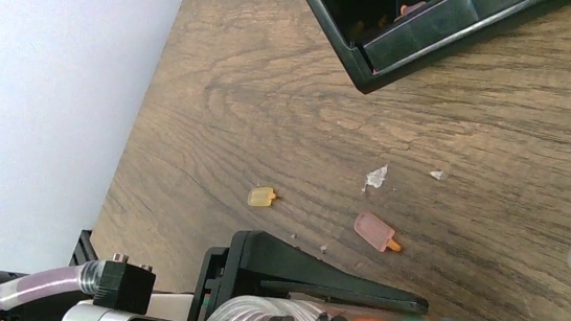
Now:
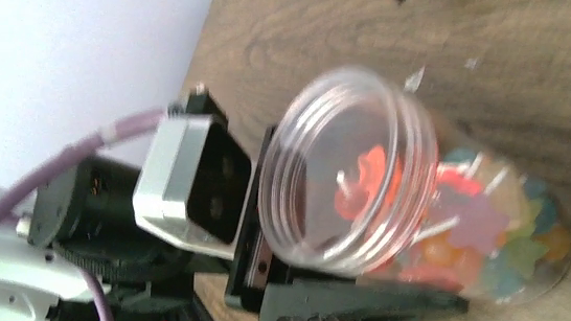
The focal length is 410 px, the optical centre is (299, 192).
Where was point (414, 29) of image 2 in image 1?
[379, 117]
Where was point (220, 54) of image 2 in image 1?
[178, 87]
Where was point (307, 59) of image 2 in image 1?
[268, 118]
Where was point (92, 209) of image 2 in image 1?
out of view
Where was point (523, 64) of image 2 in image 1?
[490, 190]
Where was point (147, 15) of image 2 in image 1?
[102, 34]
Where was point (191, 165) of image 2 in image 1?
out of view
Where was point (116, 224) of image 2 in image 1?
out of view
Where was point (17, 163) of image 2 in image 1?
out of view
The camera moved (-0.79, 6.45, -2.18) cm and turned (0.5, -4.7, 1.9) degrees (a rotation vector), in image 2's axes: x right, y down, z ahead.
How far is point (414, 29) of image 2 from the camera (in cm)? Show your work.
In image 1: (379, 117)
Lens distortion: small
With the camera's turn undone = (379, 117) rotated by (-0.5, 4.7, -1.9) degrees = (412, 116)
Disparity in y = 116 - 29 = 87 px
Pixels from centre = 116 - 192 = -76 px
Depth = (focal length * move down - pixels from centre * move ahead) / disparity = (410 * 6.45 - (-76) * (-2.18)) / 87 = (2644.5 - 165.68) / 87 = 2478.82 / 87 = 28.5 cm
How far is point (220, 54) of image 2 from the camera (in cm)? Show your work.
In image 1: (178, 87)
Lens distortion: small
With the camera's turn undone = (178, 87) rotated by (-0.5, 4.7, -1.9) degrees = (211, 96)
Disparity in y = 96 - 54 = 42 px
Pixels from centre = 96 - 192 = -96 px
Depth = (focal length * move down - pixels from centre * move ahead) / disparity = (410 * 6.45 - (-96) * (-2.18)) / 42 = (2644.5 - 209.28) / 42 = 2435.22 / 42 = 58.0 cm
